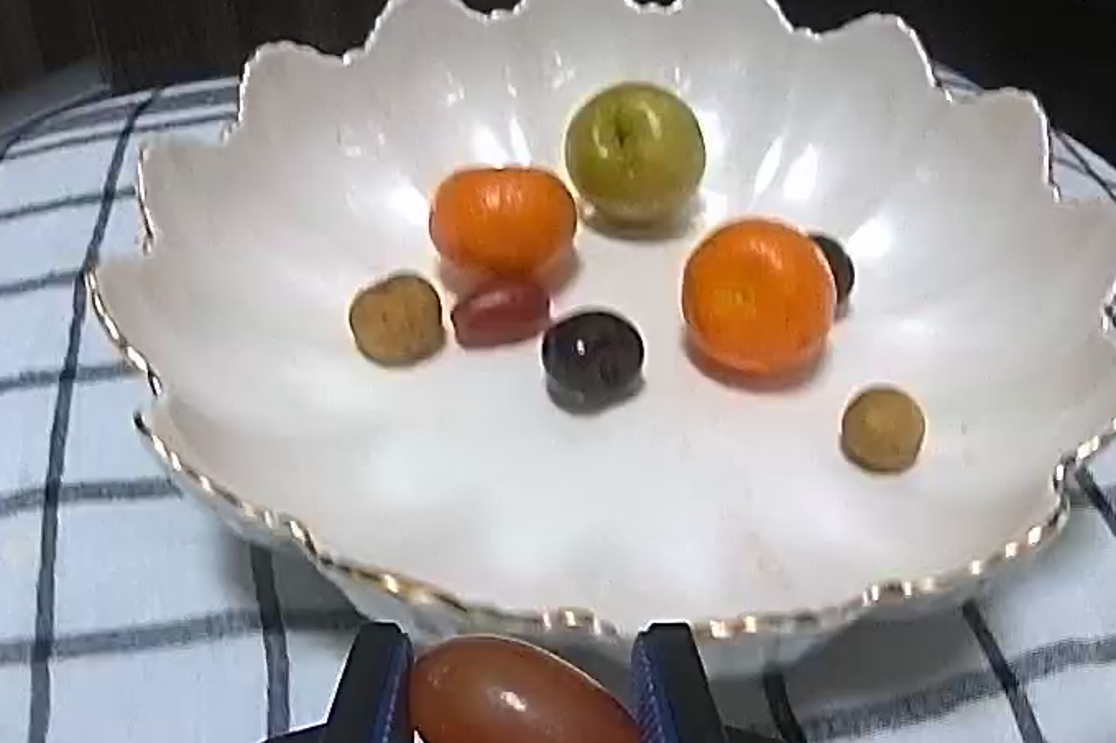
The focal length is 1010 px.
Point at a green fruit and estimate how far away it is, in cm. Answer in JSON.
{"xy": [635, 148], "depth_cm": 32.3}
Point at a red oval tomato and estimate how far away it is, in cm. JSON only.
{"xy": [523, 727], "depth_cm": 10.9}
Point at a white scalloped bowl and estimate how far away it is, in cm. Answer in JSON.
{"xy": [270, 263], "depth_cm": 31.0}
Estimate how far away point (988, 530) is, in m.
0.204
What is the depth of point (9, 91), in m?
0.571
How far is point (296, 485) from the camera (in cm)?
25.0
